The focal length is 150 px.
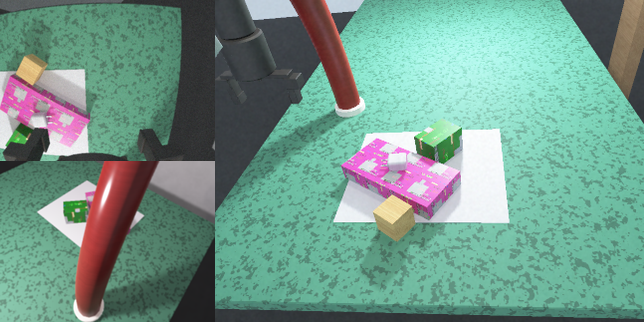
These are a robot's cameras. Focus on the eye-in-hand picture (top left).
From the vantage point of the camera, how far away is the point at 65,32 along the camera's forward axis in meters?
0.37

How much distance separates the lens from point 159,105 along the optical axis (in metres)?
0.46

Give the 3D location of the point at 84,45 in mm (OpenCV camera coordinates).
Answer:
(-60, -90, 388)

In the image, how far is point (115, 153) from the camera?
50.2 centimetres

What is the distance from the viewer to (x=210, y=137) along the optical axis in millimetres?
1847

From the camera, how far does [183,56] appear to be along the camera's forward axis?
143.0 centimetres

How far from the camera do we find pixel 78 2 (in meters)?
1.16

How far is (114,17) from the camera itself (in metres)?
0.38

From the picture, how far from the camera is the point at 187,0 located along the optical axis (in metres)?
1.27

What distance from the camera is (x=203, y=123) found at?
1729mm
